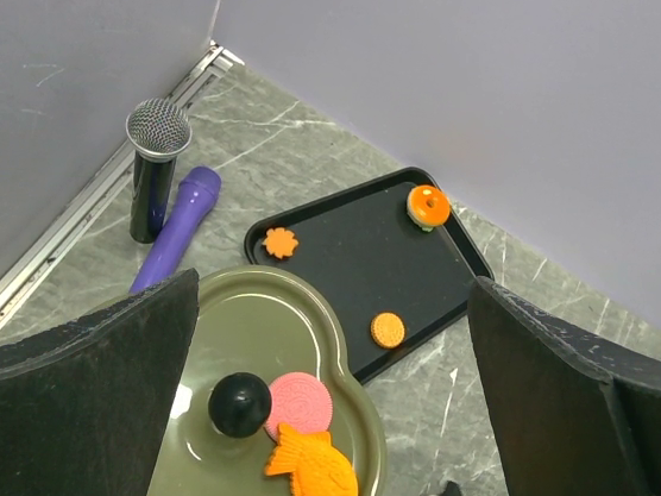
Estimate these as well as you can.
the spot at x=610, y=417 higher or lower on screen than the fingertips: Lower
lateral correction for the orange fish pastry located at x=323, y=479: Left: 9 mm
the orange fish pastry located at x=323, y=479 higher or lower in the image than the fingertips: Lower
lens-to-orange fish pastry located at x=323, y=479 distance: 260 mm
